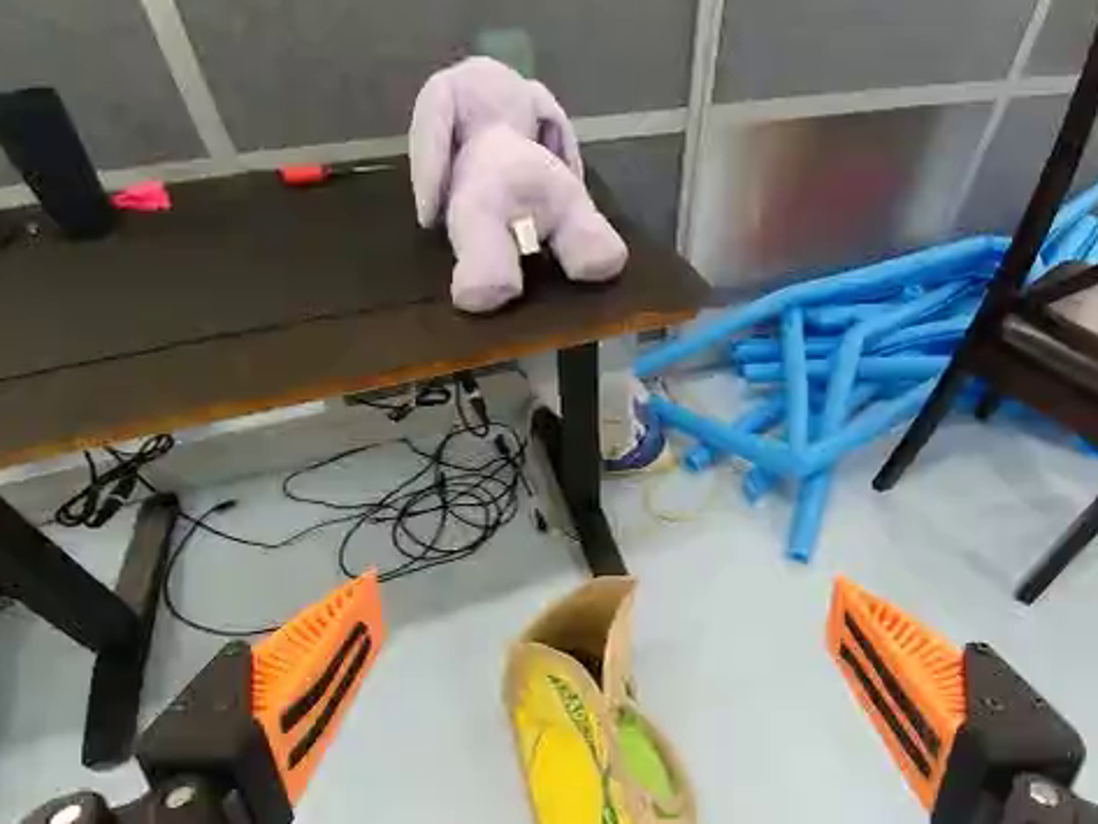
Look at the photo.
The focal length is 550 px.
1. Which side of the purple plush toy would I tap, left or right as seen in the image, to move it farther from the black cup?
left
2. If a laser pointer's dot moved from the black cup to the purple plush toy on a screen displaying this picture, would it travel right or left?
right
